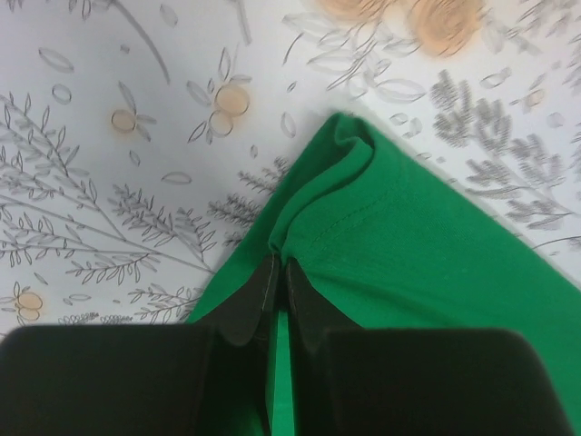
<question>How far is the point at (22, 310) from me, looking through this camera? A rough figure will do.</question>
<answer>6 inches.</answer>
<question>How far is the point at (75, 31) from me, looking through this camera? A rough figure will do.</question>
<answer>5 inches.</answer>
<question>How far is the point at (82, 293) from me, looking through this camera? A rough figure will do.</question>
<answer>6 inches.</answer>
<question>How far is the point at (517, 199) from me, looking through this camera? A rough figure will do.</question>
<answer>7 inches.</answer>
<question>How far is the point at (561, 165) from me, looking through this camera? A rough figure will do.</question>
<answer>7 inches.</answer>
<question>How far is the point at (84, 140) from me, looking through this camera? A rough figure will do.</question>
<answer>5 inches.</answer>
